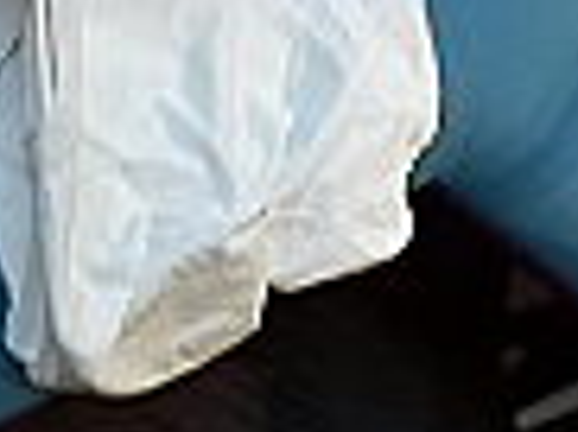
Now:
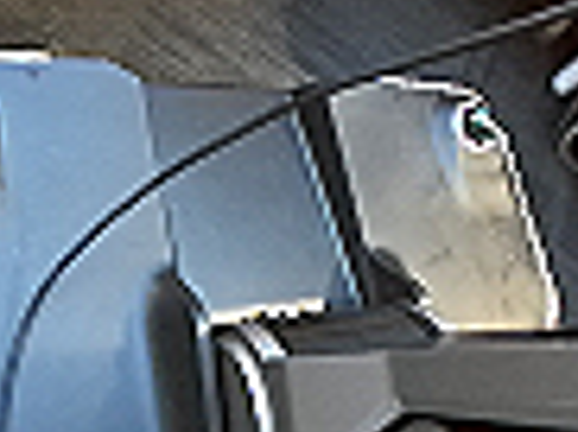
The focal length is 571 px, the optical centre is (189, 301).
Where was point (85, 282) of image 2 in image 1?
out of view
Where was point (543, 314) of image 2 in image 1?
out of view
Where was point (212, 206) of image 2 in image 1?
out of view
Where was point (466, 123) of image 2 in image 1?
out of view
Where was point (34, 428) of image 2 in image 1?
out of view
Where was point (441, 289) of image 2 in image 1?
out of view
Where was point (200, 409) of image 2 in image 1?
out of view
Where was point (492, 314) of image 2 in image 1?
out of view
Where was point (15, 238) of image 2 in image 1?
out of view
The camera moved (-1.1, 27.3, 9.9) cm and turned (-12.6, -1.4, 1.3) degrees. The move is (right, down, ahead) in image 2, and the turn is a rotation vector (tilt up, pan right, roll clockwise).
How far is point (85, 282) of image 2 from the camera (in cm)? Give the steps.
Same point in image 1: out of view, so can't triangulate
Estimated depth ≈ 43.0 cm
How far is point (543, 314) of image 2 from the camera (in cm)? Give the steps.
Same point in image 1: out of view, so can't triangulate
Estimated depth ≈ 59.1 cm
